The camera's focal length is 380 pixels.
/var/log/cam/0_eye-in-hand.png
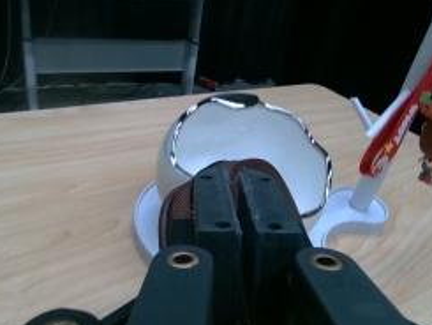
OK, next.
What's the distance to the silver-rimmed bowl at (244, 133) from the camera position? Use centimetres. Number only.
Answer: 33.2
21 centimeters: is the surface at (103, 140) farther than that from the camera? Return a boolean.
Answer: true
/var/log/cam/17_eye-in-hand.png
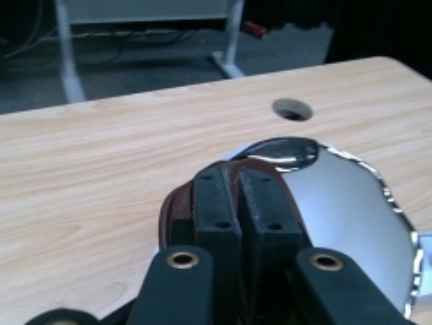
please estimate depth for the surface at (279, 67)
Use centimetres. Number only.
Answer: 206.4
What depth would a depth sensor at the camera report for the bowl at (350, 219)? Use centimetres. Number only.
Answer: 23.7
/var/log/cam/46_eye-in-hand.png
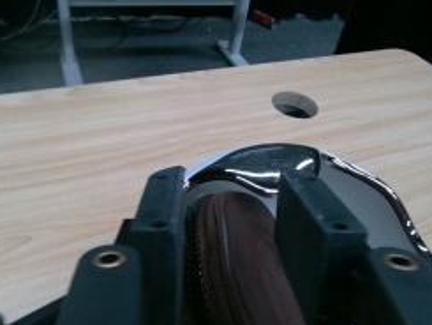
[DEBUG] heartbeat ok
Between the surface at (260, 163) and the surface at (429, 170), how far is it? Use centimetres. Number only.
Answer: 27.6
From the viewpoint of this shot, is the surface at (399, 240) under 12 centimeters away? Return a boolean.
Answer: false
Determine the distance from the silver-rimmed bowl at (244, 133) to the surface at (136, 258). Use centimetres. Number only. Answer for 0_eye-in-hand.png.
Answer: 13.8
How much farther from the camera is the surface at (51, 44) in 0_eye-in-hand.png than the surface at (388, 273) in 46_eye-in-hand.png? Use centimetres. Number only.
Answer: 150.7
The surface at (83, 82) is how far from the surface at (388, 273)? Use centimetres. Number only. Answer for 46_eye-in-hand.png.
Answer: 167.2
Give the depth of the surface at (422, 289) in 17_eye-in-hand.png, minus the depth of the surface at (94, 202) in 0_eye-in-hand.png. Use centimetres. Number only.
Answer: -7.0
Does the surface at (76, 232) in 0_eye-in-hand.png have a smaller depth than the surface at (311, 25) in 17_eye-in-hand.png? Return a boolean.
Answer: true
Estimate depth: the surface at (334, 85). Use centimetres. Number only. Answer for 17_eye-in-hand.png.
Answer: 53.0
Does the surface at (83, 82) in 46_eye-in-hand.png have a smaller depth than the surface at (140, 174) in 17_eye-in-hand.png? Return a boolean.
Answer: false
